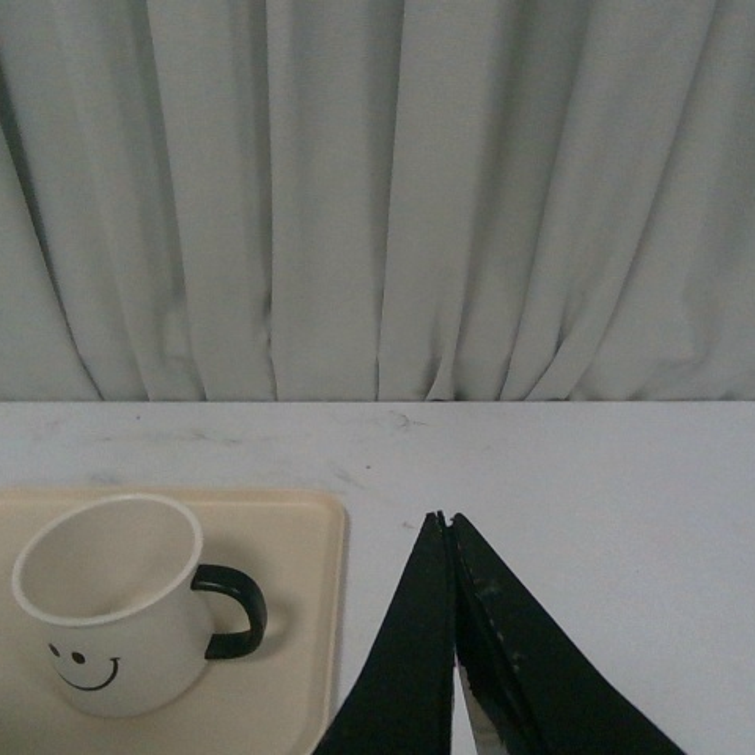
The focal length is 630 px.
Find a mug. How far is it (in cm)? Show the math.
Position in the image: (110, 578)
Edges: (81, 509), (189, 687)
Size in the image = sqrt((189 - 81)**2 + (687 - 509)**2) = 208 px
Real size ~ 11.7 cm
Distance from the camera = focal length * real size / size in the image = 630 * 11.7 / 208 = 35.4 cm
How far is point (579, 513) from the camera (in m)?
0.487
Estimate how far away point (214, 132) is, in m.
0.452
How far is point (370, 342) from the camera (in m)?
0.575
